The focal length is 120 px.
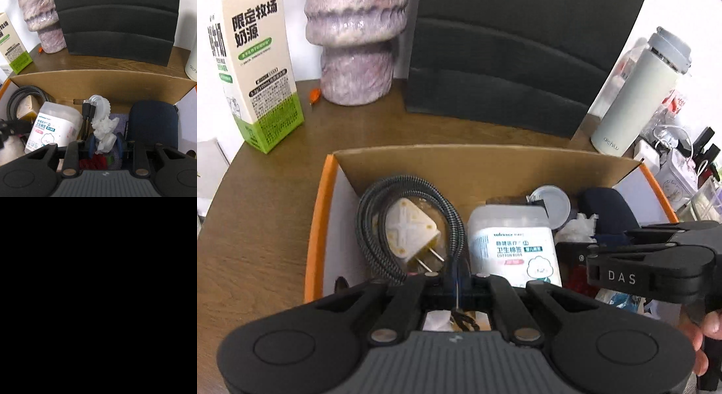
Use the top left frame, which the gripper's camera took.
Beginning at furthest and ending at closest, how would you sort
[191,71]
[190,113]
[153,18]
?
[191,71] → [153,18] → [190,113]

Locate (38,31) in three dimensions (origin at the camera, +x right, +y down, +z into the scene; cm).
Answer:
(-17.5, -19.5, 28.7)

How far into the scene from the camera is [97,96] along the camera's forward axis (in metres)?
0.170

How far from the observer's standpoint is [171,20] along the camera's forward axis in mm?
154

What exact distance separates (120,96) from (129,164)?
3.84 inches

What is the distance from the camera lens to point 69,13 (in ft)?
0.726

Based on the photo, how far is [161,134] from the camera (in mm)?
123

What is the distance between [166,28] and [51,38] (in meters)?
0.291

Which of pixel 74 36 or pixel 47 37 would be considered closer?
pixel 74 36

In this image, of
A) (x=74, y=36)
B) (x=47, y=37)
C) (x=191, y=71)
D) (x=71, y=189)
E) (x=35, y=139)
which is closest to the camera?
(x=71, y=189)

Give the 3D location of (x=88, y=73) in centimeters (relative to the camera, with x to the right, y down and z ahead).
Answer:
(-1.3, -3.3, 15.8)

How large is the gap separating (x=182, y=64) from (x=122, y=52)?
145mm

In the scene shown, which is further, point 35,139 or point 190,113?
point 35,139

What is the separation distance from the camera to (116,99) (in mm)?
186

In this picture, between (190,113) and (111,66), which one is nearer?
(190,113)

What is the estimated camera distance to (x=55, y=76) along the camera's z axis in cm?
17.6

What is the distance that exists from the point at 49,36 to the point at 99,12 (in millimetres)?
170

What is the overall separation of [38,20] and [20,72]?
0.177 metres

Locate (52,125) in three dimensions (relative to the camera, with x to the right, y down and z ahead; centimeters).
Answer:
(-5.9, 3.4, 14.7)

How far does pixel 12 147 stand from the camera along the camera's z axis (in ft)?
0.475

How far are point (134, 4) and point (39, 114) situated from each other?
0.779 ft

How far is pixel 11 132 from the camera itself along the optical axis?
0.143 metres

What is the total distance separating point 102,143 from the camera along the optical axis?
0.431 ft
